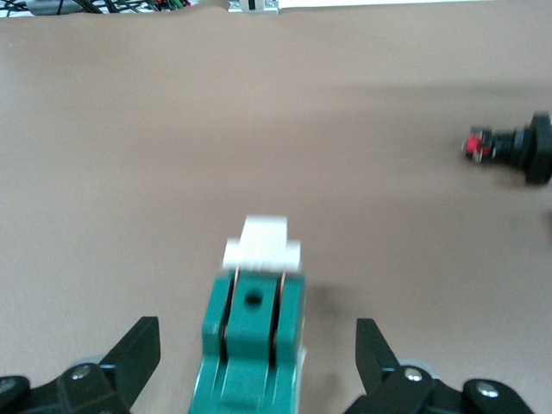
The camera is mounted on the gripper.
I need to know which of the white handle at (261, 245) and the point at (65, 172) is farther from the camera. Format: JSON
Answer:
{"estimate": "point at (65, 172)"}
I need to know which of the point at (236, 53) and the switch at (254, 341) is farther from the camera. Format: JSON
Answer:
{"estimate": "point at (236, 53)"}
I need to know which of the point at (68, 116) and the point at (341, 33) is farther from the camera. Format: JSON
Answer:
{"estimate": "point at (341, 33)"}
